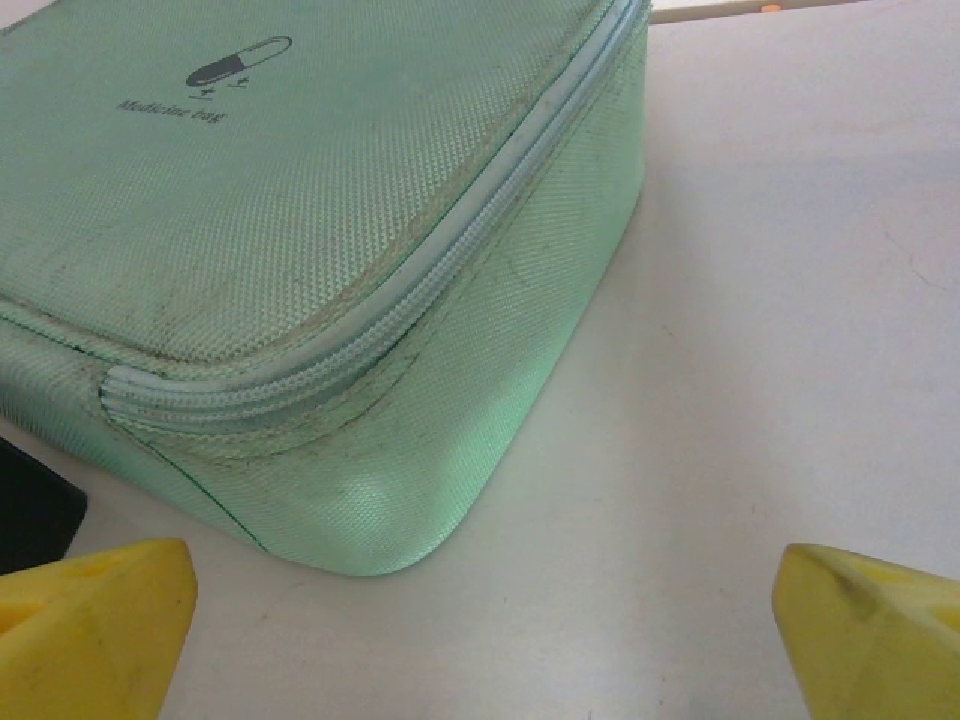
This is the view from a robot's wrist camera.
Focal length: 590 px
[INFO] the mint bag @ [302, 225] along-axis offset from the jaw tips: 0.053 m
[INFO] the mint bag @ [302, 225] left or right of hand: Left
[INFO] Up/down (gripper camera) from the gripper's centerline to the mint bag @ [302, 225]: Up
